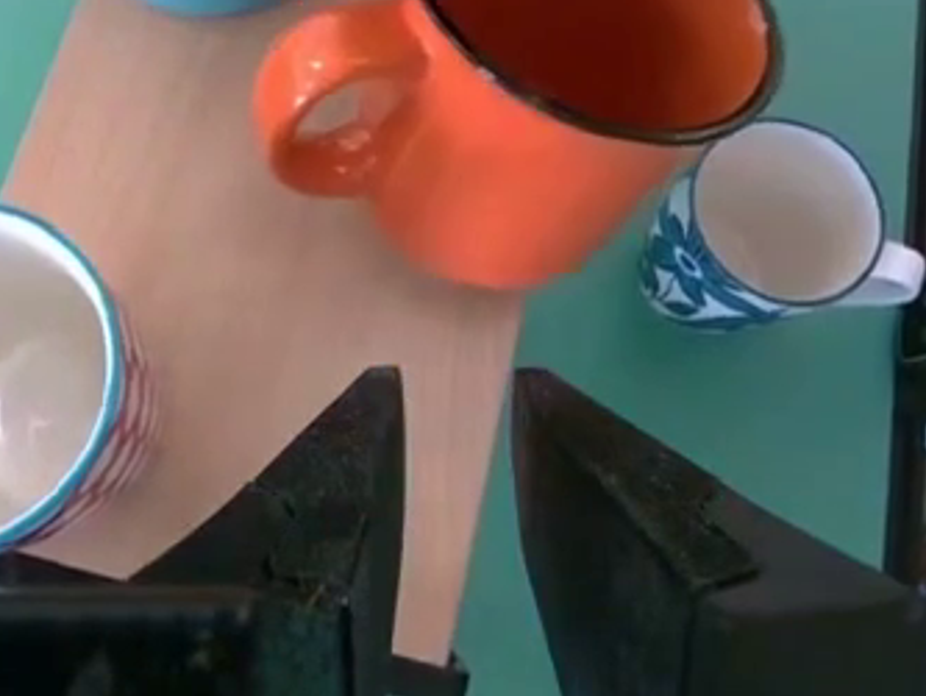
In the gripper's frame, what is the left/right and up/down move toward the orange mug seen at (577,57)? Use a full sentence.
Aligning the claw with the orange mug seen at (577,57) in the tool frame takes 5.0 cm right and 1.6 cm up.

How far must I push the gripper forward so the fingertips line up with the orange mug seen at (577,57)? Use a full sentence.
The forward offset of the orange mug seen at (577,57) from the gripper's fingertips along the approach axis is 18.2 cm.

